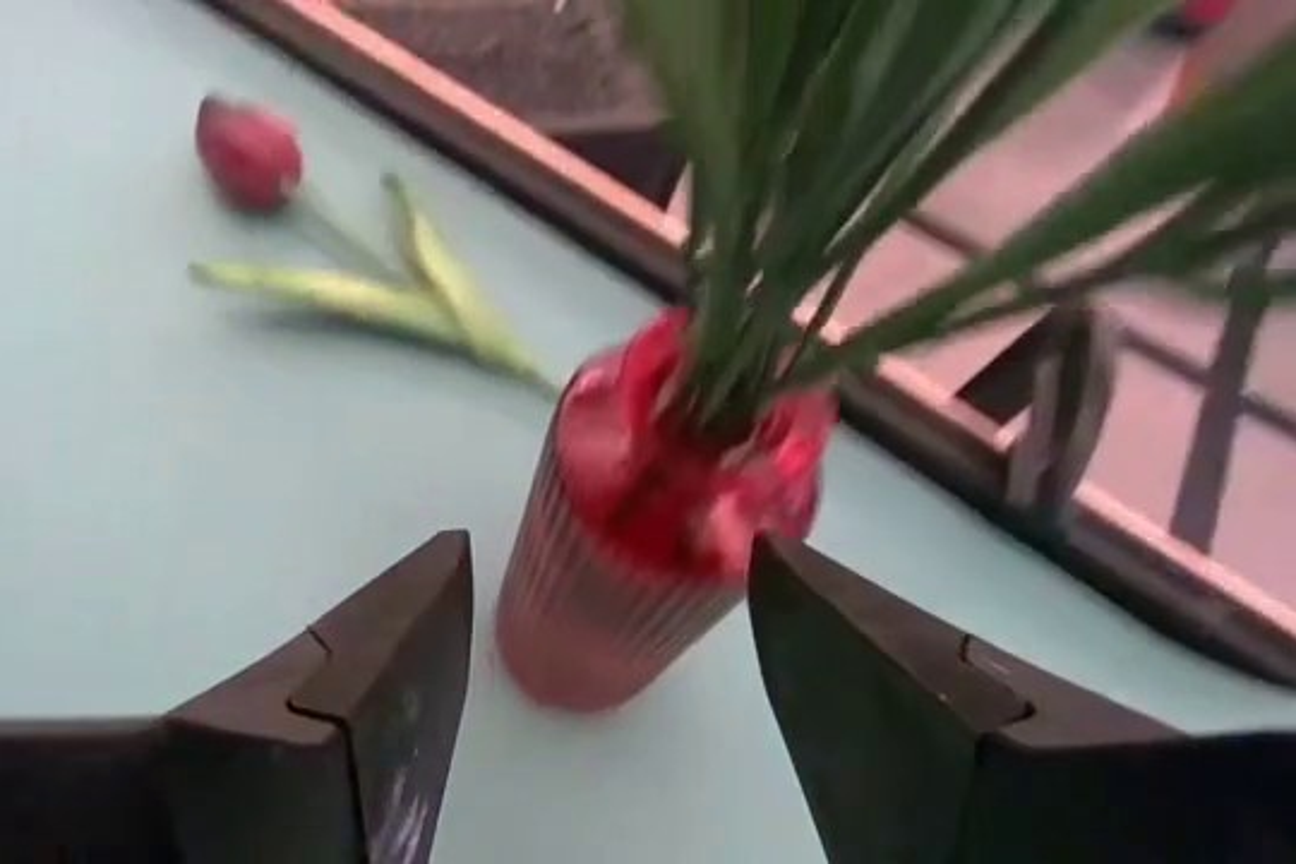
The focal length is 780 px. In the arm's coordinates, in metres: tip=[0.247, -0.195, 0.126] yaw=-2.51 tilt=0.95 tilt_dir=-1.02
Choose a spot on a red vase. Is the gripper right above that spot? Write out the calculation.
Red vase: pixel (651, 519)
Where the gripper would land: (527, 752)
Gap right in the picture ≈ 0.008 m
Gap up in the picture ≈ 0.014 m
Picture right, in the arm's axes = (cos(yaw), sin(yaw)) = (cos(-2.51), sin(-2.51)) = (-0.807, -0.590)
Picture up, in the arm's axes = (-sin(yaw), cos(yaw)) = (0.590, -0.807)
Move = gap right * picture right + gap up * picture up = 0.008 * (-0.807, -0.590) + 0.014 * (0.590, -0.807) = (0.002, -0.016) m
New position = tip + move = (0.247, -0.195) + (0.002, -0.016) = (0.249, -0.211) m
Length of the move = sqrt(0.002^2 + (-0.016)^2) = 0.016 m
Lined up (within 0.02 m)? 0.016 < 0.02, so yes
